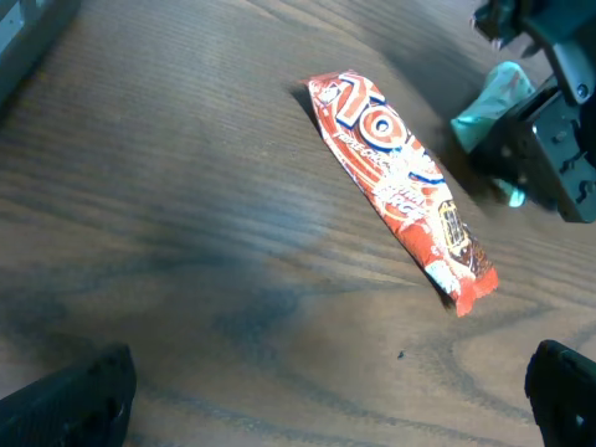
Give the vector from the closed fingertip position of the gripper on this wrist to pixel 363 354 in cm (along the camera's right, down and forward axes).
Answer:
(2.9, 3.3, 10.9)

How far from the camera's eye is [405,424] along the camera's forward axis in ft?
0.646

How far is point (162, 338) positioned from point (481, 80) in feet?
1.056

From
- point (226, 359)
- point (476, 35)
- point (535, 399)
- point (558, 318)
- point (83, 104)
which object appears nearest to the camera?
point (535, 399)

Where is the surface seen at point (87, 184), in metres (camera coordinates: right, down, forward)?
(-0.097, -0.018, 0.190)

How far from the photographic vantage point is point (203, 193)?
208mm

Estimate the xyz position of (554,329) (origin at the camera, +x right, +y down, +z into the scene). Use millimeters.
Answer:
(171, 71, 257)

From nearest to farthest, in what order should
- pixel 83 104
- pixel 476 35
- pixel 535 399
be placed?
pixel 535 399 → pixel 83 104 → pixel 476 35

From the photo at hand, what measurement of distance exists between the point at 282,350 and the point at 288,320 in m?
0.014

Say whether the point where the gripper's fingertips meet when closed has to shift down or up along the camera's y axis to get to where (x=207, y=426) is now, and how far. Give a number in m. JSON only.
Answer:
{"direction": "down", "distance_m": 0.050}

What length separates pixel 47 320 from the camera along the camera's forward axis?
0.538ft

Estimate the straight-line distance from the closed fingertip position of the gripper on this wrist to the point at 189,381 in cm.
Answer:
9.8

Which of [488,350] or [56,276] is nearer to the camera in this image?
[56,276]

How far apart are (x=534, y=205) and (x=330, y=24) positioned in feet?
0.679

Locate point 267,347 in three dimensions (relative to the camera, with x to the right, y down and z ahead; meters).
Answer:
(-0.014, 0.058, 0.189)

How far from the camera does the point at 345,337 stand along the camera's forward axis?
20.4 centimetres

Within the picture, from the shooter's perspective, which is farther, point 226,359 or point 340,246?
point 340,246

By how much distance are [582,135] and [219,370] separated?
0.213 meters

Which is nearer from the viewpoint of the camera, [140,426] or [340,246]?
[140,426]

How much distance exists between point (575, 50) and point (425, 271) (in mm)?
136

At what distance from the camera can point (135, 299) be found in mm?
178

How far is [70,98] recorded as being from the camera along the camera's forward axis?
0.204 m

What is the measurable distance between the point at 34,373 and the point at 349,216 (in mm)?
163

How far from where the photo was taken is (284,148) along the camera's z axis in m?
0.237

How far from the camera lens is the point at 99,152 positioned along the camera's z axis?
0.198 meters

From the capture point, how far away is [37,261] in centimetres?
17.1

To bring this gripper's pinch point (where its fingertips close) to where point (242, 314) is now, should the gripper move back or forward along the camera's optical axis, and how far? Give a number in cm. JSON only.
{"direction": "forward", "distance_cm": 9.6}
